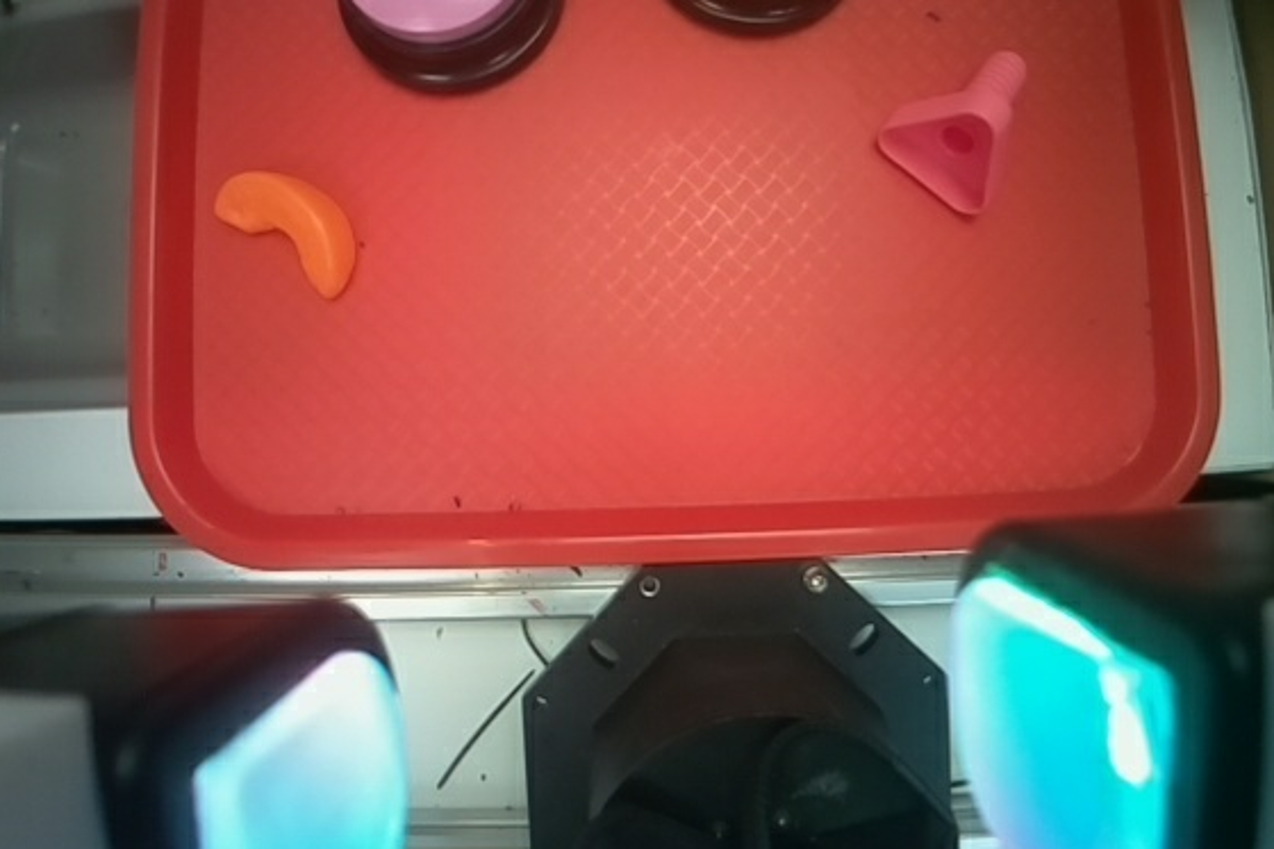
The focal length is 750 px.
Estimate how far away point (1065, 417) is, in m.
0.281
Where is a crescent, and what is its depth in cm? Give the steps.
Location: (315, 219)
Opposite edges: (233, 177), (353, 267)
Size in pixels = sqrt((353 - 233)**2 + (267 - 177)**2) = 150 px
Physical size ~ 5.7 cm
Distance from the camera = focal length * physical size / size in pixels = 750 * 5.7 / 150 = 28.5 cm
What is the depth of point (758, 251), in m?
0.284
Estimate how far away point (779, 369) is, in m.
0.282
